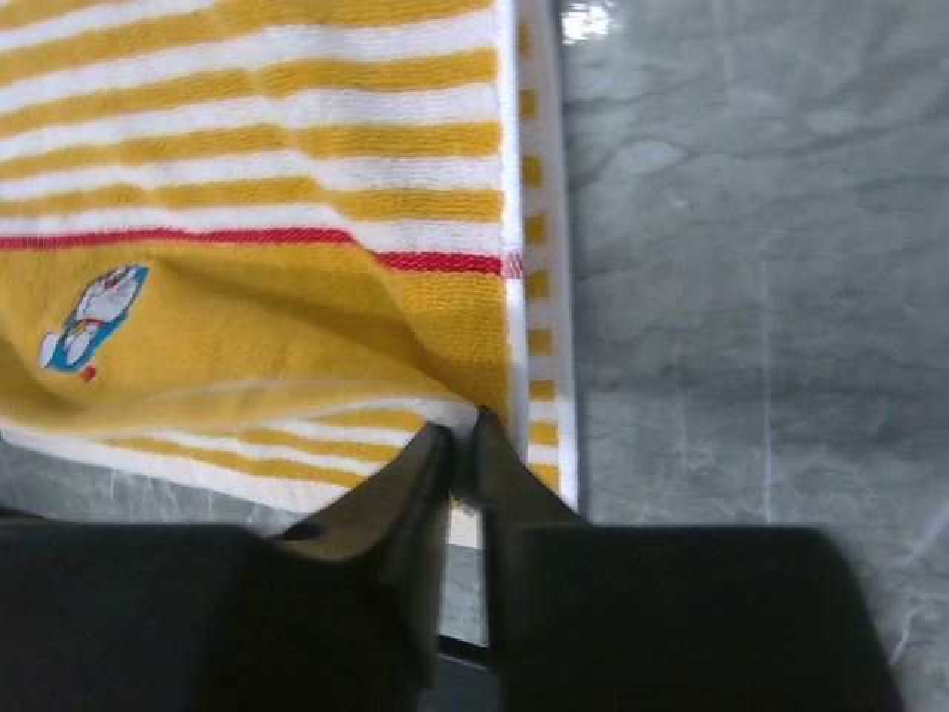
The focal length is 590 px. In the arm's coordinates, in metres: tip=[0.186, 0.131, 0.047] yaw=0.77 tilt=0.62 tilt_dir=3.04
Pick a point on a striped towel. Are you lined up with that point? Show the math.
Striped towel: at (285, 218)
Spot straight below the gripper: (465, 425)
Offset right in the picture ≈ -0.076 m
Offset up in the picture ≈ 0.041 m
Picture right, in the arm's axes = (cos(yaw), sin(yaw)) = (cos(0.77), sin(0.77)) = (0.718, 0.696)
Picture up, in the arm's axes = (-sin(yaw), cos(yaw)) = (-0.696, 0.718)
Move = offset right * picture right + offset up * picture up = -0.076 * (0.718, 0.696) + 0.041 * (-0.696, 0.718) = (-0.083, -0.023) m
Goal = tip + move = (0.186, 0.131) + (-0.083, -0.023) = (0.103, 0.108) m
Distance to move = sqrt((-0.083)^2 + (-0.023)^2) = 0.086 m
Lined up (within 0.02 m)? 0.086 >= 0.02, so no
